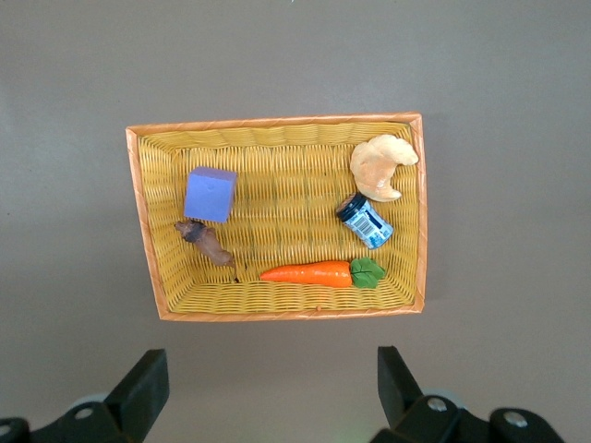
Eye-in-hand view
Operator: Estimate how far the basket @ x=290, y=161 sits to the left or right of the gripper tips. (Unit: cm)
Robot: 0.4 right
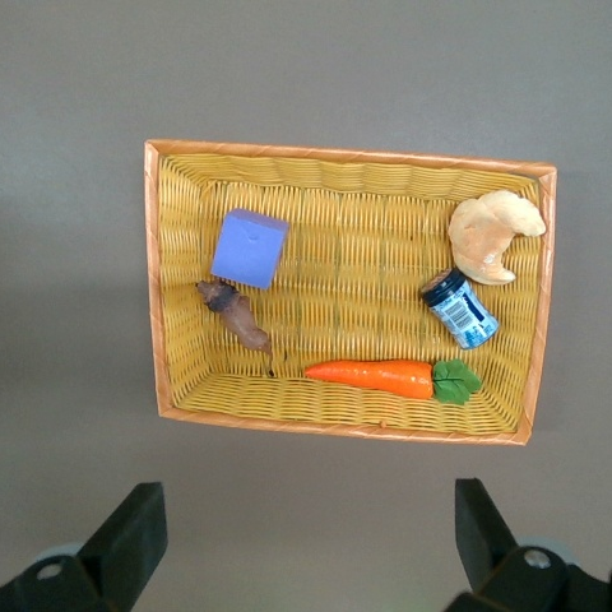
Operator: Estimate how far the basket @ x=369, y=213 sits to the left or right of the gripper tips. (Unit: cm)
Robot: 4.0 right
